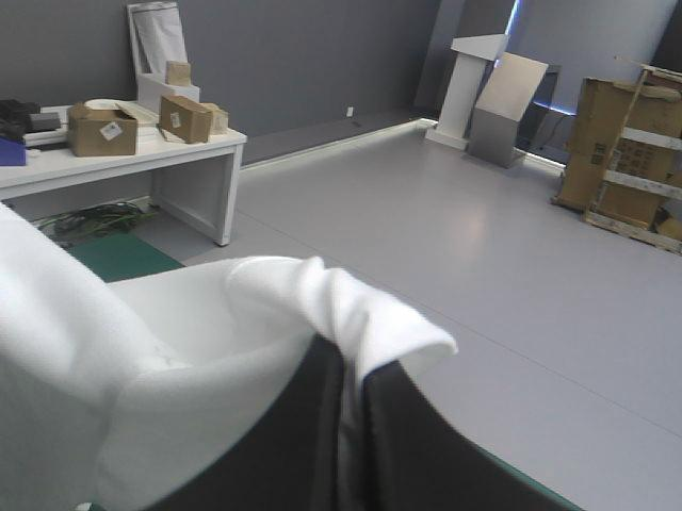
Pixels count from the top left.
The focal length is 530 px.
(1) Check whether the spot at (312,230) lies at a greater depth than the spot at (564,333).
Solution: yes
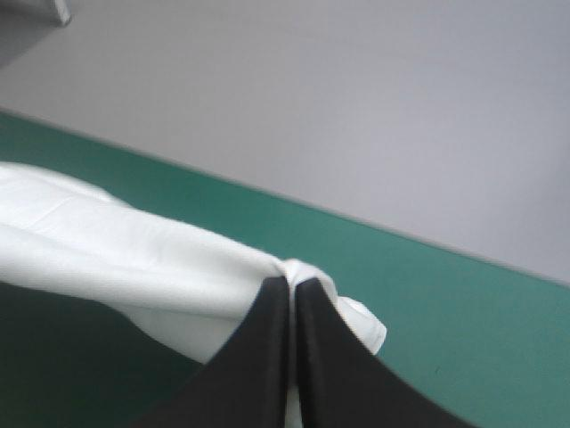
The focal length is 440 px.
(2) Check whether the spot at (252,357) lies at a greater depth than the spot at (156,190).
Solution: no
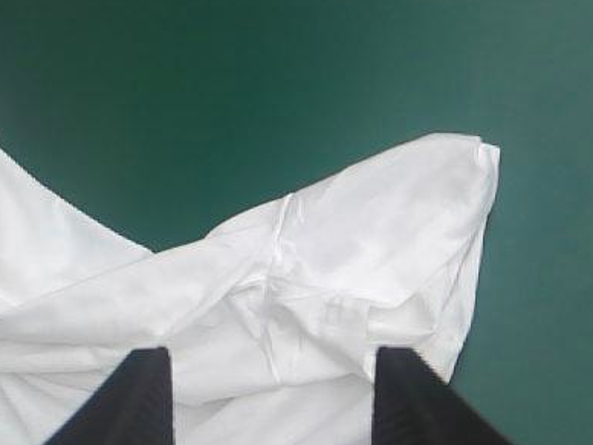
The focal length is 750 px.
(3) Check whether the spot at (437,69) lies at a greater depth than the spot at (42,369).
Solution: yes
